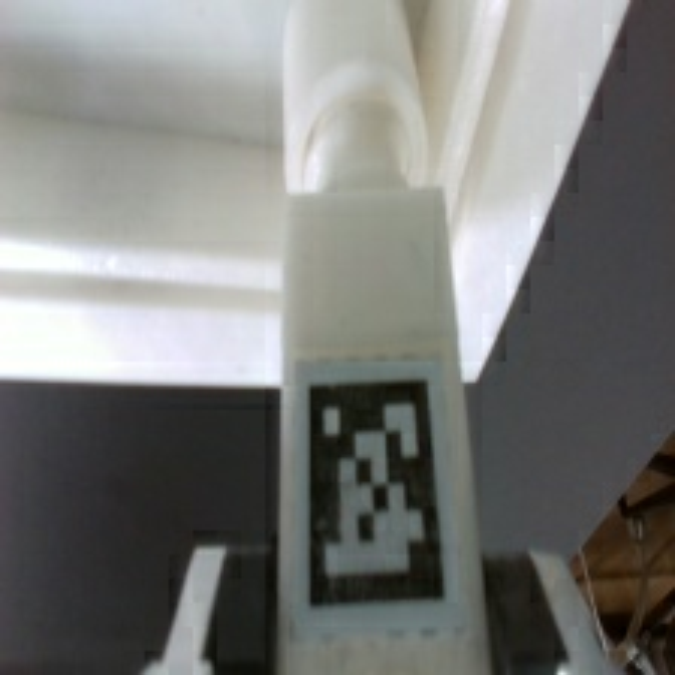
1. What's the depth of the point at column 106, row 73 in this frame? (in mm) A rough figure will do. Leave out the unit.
123
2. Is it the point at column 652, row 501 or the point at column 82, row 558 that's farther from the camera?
point at column 652, row 501
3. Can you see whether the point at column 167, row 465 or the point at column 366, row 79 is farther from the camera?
point at column 167, row 465
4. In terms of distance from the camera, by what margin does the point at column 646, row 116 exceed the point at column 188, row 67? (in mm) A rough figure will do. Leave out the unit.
22
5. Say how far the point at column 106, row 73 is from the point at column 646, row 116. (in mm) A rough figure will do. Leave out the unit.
156
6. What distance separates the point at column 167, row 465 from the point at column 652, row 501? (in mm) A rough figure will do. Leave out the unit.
2240
